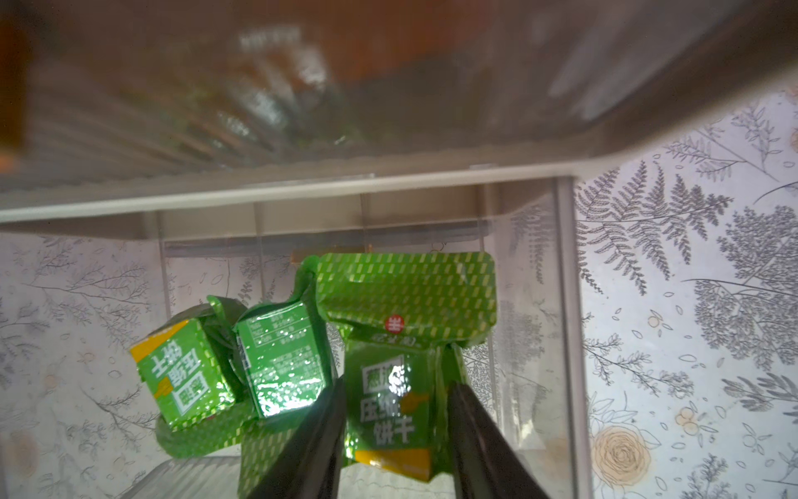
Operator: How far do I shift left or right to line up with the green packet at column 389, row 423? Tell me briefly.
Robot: Best guess: 2 mm to the left.
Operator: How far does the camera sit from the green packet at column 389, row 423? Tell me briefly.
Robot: Somewhere near 91 mm.
